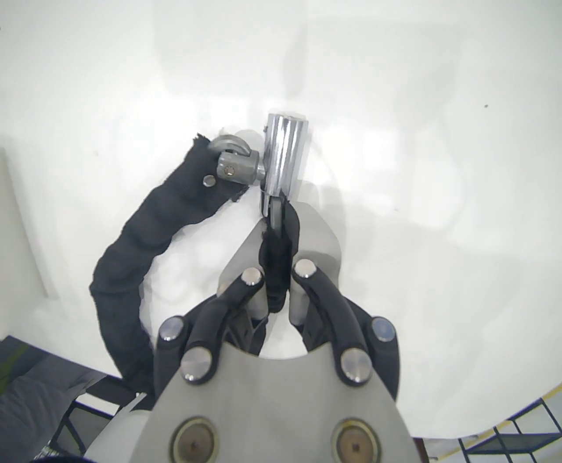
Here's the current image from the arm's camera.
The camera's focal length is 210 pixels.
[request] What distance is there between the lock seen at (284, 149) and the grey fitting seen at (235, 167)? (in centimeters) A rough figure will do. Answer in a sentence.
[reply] From the lock seen at (284, 149) to the grey fitting seen at (235, 167) it is 2 cm.
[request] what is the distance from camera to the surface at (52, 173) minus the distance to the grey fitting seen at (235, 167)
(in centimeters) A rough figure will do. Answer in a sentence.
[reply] From the viewpoint, the surface at (52, 173) is farther than the grey fitting seen at (235, 167) by approximately 3 cm.
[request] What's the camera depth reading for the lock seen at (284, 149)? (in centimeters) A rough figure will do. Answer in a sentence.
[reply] In camera coordinates, the lock seen at (284, 149) has a depth of 9 cm.
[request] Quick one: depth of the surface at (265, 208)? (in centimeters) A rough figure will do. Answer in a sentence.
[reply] The distance between the lens and the surface at (265, 208) is 11 cm.
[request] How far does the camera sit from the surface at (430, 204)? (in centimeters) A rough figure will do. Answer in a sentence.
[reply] Measured from the camera, the surface at (430, 204) is 11 cm away.
